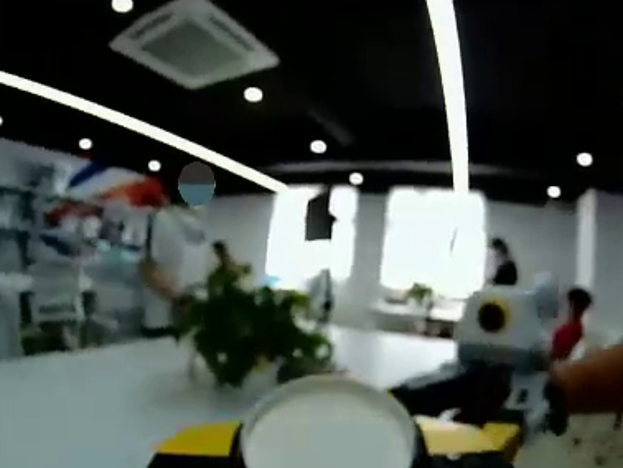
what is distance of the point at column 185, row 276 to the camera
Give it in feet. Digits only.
4.9
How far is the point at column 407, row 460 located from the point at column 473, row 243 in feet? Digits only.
17.2
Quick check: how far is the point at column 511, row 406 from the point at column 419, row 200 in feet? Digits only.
17.5
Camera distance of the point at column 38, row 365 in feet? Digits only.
2.4
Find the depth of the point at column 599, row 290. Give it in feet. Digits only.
10.7
